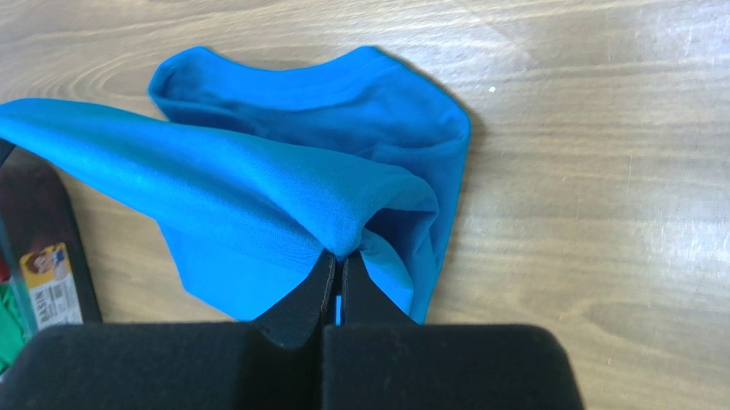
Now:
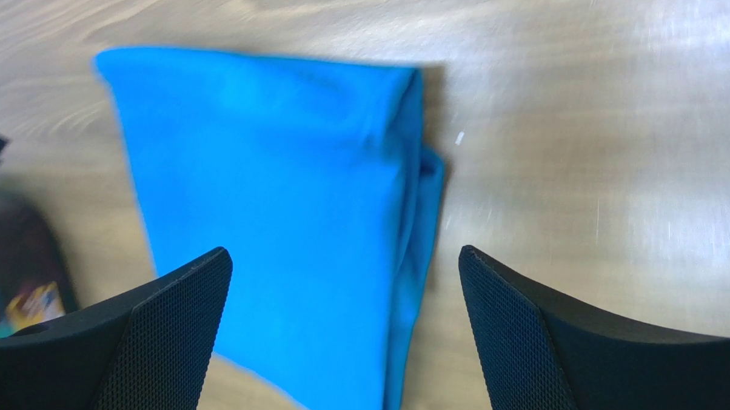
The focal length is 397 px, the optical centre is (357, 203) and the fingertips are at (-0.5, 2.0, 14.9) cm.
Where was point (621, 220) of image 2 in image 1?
[653, 177]
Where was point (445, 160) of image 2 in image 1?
[473, 116]
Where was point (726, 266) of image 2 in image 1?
out of view
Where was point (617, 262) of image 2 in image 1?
[643, 221]
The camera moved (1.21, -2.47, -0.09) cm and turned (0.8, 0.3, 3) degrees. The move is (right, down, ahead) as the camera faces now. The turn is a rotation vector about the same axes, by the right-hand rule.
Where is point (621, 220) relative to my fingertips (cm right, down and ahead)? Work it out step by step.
Same point in image 1: (653, 177)
Lens distortion: small
With the camera's turn undone = (653, 177) rotated by (-0.8, -0.3, -3) degrees = (648, 167)
Disparity in y = 167 - 220 = -53 px
Pixels from centre = 167 - 203 = -36 px
Depth = (focal length * move down - pixels from centre * move ahead) / disparity = (397 * (-2.47) - (-36) * (-0.09)) / (-53) = (-980.59 - 3.24) / (-53) = -983.83 / (-53) = 18.6 cm
Right of the camera = (x - centre x) * depth / focal length = (621 - 357) * 18.6 / 397 = 12.4 cm
Down from the camera = (y - centre y) * depth / focal length = (220 - 203) * 18.6 / 397 = 0.8 cm
Offset = (right, down, depth) - fingertips = (12.4, 0.8, 18.6) - (-0.5, 2.0, 14.9) = (12.9, -1.2, 3.7) cm
Between the fingers? no
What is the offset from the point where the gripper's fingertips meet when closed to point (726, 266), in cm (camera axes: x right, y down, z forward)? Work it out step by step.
Same point in image 1: out of view, so can't triangulate
Depth ≈ 16.7 cm
Right of the camera ≈ 15.7 cm
Down from the camera ≈ 2.7 cm
Offset = (right, down, depth) - fingertips = (15.7, 2.7, 16.7) - (-0.5, 2.0, 14.9) = (16.2, 0.7, 1.8) cm
Between the fingers? no
